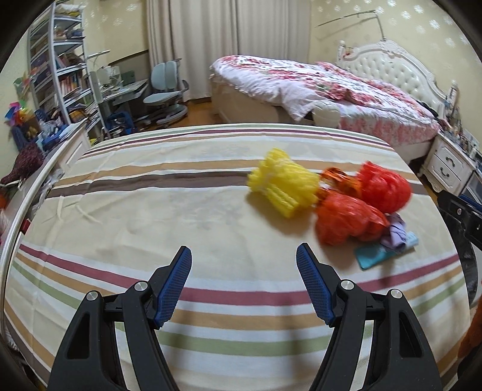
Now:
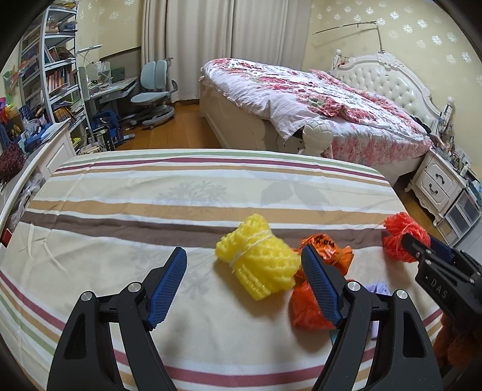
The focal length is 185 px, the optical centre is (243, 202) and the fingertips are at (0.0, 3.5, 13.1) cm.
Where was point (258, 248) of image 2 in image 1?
[284, 167]
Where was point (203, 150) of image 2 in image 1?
[226, 125]
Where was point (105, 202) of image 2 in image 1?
[140, 165]
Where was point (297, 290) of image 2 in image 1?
[320, 206]
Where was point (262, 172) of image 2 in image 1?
[280, 137]
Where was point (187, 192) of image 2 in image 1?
[217, 152]
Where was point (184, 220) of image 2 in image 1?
[217, 169]
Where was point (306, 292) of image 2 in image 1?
[328, 202]
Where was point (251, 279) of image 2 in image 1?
[280, 194]
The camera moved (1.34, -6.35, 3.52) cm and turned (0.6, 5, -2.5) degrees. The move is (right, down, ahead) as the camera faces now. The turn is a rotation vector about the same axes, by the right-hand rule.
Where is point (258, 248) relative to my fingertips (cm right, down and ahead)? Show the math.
Same point in image 1: (284, 167)
Lens distortion: small
Without the rotation = (284, 167) rotated by (-0.6, -5, 2.5) degrees = (269, 171)
Disparity in y = 171 - 248 = -77 px
Pixels from centre = 171 - 202 = -31 px
Depth = (focal length * move down - pixels from centre * move ahead) / disparity = (185 * (-6.35) - (-31) * 3.52) / (-77) = (-1174.75 - (-109.12)) / (-77) = -1065.63 / (-77) = 13.8 cm
Right of the camera = (x - centre x) * depth / focal length = (258 - 243) * 13.8 / 185 = 1.1 cm
Down from the camera = (y - centre y) * depth / focal length = (248 - 202) * 13.8 / 185 = 3.4 cm
Offset = (right, down, depth) - fingertips = (1.1, 3.4, 13.8) - (0.0, 3.5, 13.1) = (1.1, -0.1, 0.7) cm
Between the fingers? maybe
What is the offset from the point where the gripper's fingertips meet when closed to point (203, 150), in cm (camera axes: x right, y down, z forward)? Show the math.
Same point in image 1: (226, 125)
Lens distortion: too large to triangulate
Depth: about 31.1 cm
Right of the camera: about -7.0 cm
Down from the camera: about -9.1 cm
Offset = (right, down, depth) - fingertips = (-7.0, -9.1, 31.1) - (0.0, 3.5, 13.1) = (-7.0, -12.6, 18.0) cm
Between the fingers? no
